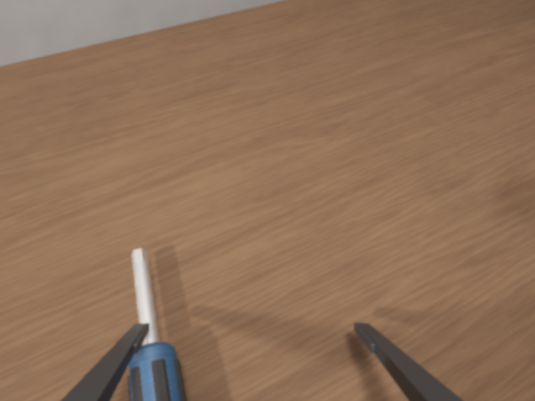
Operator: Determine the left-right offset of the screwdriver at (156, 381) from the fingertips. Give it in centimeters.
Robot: left 4.5 centimeters
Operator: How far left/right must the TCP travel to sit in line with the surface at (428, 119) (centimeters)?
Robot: right 17.0 centimeters
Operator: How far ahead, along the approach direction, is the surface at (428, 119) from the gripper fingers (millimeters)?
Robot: about 150 millimeters
